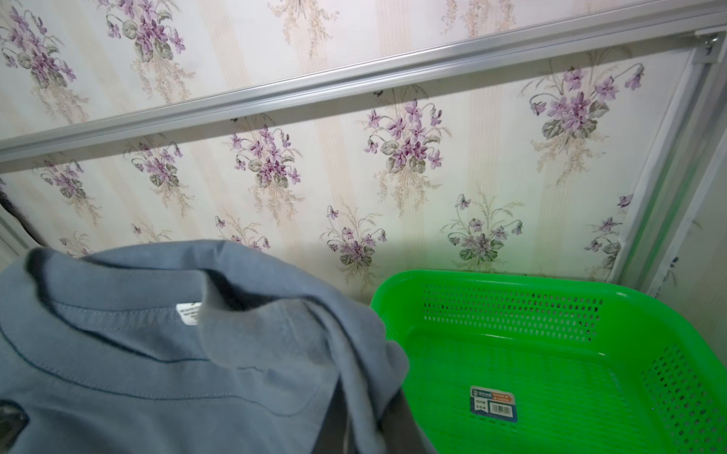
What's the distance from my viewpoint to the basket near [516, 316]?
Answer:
414 mm
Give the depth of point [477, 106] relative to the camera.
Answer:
359 mm
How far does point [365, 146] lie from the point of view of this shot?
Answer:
409 mm
